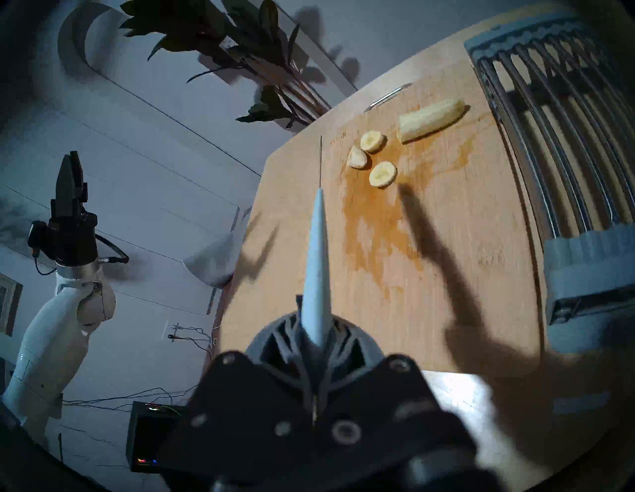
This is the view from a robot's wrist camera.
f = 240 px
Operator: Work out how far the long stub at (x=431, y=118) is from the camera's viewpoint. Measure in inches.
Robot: Around 10 inches.
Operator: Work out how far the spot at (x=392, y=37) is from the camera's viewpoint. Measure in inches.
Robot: Around 46 inches.
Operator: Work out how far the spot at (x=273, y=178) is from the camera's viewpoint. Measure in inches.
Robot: Around 22 inches.
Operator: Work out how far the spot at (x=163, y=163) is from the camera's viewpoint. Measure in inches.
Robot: Around 83 inches.
